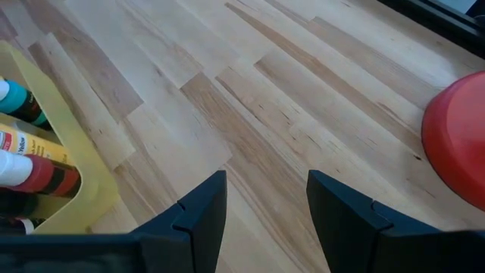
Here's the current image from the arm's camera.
Find x, y, z, in cm, such that the larger yellow bottle is at the fingertip point plus (x, y, z) along the camera axes x right, y down, z forward. Answer: (-22.3, -1.2, 11.6)
